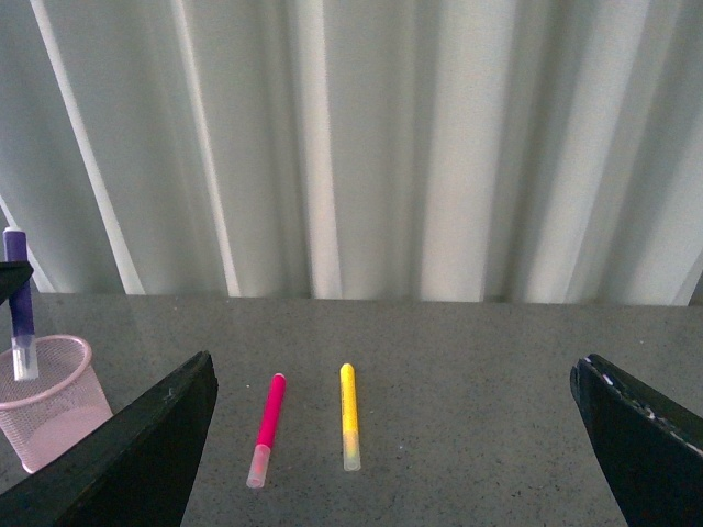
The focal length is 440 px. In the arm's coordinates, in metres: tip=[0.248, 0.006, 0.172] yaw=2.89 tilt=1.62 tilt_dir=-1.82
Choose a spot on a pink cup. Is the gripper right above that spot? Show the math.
Pink cup: at (52, 411)
Where the gripper would land: below the image
Error right in the image ≈ -0.268 m
Error up in the image ≈ 0.190 m
Image right, in the arm's axes = (cos(yaw), sin(yaw)) = (cos(2.89), sin(2.89)) = (-0.969, 0.249)
Image up, in the arm's axes = (-sin(yaw), cos(yaw)) = (-0.249, -0.969)
Move = error right × image right + error up × image up = -0.268 × (-0.969, 0.249) + 0.190 × (-0.249, -0.969) = (0.212, -0.251) m
New position = tip + move = (0.248, 0.006) + (0.212, -0.251) = (0.460, -0.245) m
Distance to move = √(0.212² + (-0.251)²) = 0.329 m
Lined up (within 0.02 m)? 0.329 ≥ 0.02, so no
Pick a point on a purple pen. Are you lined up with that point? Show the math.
Purple pen: at (25, 365)
Where the gripper would land: below the image
Error right in the image ≈ -0.245 m
Error up in the image ≈ 0.163 m
Image right, in the arm's axes = (cos(yaw), sin(yaw)) = (cos(2.89), sin(2.89)) = (-0.969, 0.249)
Image up, in the arm's axes = (-sin(yaw), cos(yaw)) = (-0.249, -0.969)
Move = error right × image right + error up × image up = -0.245 × (-0.969, 0.249) + 0.163 × (-0.249, -0.969) = (0.197, -0.219) m
New position = tip + move = (0.248, 0.006) + (0.197, -0.219) = (0.445, -0.213) m
Distance to move = √(0.197² + (-0.219)²) = 0.295 m
Lined up (within 0.02 m)? 0.295 ≥ 0.02, so no
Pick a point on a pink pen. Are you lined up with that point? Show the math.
Pink pen: at (269, 422)
Where the gripper would land: below the image
Error right in the image ≈ -0.099 m
Error up in the image ≈ 0.242 m
Image right, in the arm's axes = (cos(yaw), sin(yaw)) = (cos(2.89), sin(2.89)) = (-0.969, 0.249)
Image up, in the arm's axes = (-sin(yaw), cos(yaw)) = (-0.249, -0.969)
Move = error right × image right + error up × image up = -0.099 × (-0.969, 0.249) + 0.242 × (-0.249, -0.969) = (0.036, -0.259) m
New position = tip + move = (0.248, 0.006) + (0.036, -0.259) = (0.284, -0.253) m
Distance to move = √(0.036² + (-0.259)²) = 0.261 m
Lined up (within 0.02 m)? 0.261 ≥ 0.02, so no
